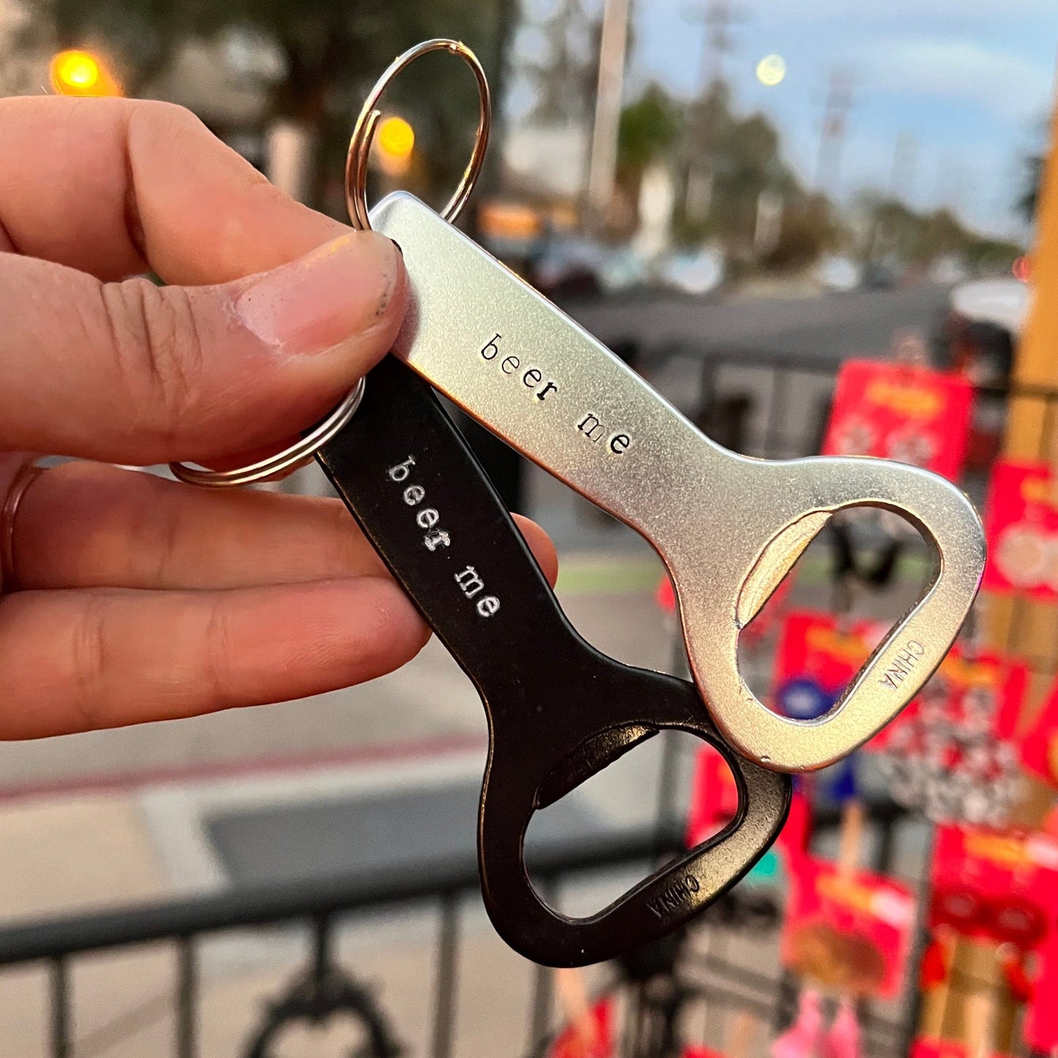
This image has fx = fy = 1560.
Input: Give the depth of the silver bottle opener keychain at pixel (665, 466) relative to the camera. In inches, please. Leave out the unit.
Output: 7.5
Input: the depth at the spot at pixel (768, 541) in inches? Leave out the unit.
Output: 7.4
Input: If I'm looking through this camera, how far away is the spot at pixel (766, 482) in inches? Leave out the unit.
Output: 7.4
Input: please estimate depth for the spot at pixel (679, 568)
In inches, please. Leave out the unit.
Output: 7.5
Input: From the camera, how far is the spot at pixel (595, 487) in inches? Leave out the unit.
Output: 7.5
